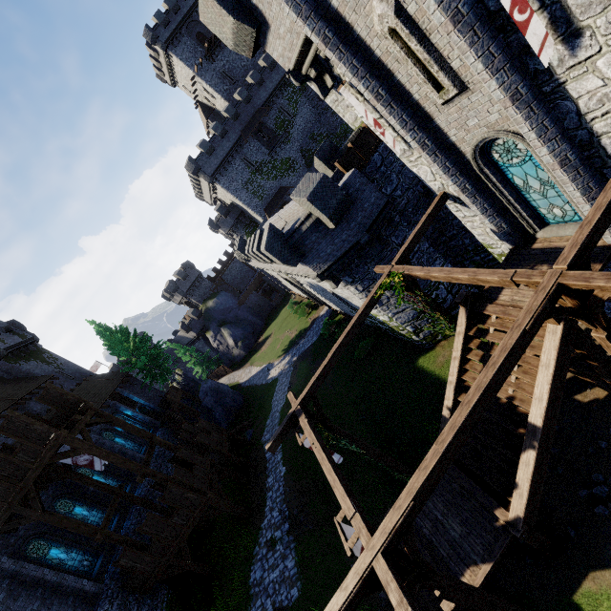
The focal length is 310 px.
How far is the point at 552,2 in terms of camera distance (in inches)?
204

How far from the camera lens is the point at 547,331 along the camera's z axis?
7.88 meters

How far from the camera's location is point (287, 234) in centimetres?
1465

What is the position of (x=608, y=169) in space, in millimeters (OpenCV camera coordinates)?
(6972, -3129, 7027)

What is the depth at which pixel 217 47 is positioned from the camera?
152 feet

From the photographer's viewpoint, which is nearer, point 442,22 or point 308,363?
point 442,22

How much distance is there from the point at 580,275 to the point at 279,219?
24.8m

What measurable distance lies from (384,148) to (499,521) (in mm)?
15133

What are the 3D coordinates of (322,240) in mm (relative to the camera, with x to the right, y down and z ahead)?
(795, -3111, 14531)

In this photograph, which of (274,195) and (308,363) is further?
(274,195)

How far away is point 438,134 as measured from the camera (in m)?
9.05

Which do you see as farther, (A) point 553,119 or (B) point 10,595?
(B) point 10,595

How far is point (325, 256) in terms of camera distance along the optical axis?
15.1m

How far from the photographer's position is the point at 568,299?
5.93 meters

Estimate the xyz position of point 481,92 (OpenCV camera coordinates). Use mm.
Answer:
(4149, -5025, 7195)

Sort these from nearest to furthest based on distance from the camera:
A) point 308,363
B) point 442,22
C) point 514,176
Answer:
point 442,22 < point 514,176 < point 308,363

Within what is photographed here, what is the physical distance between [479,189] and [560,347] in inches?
208

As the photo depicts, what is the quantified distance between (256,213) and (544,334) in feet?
141

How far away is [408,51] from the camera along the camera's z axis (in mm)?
7305

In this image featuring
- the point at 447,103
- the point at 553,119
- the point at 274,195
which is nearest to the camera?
the point at 553,119

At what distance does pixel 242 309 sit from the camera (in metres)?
54.8

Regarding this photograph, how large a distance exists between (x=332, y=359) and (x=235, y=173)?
135 feet

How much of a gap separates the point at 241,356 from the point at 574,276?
5145 cm
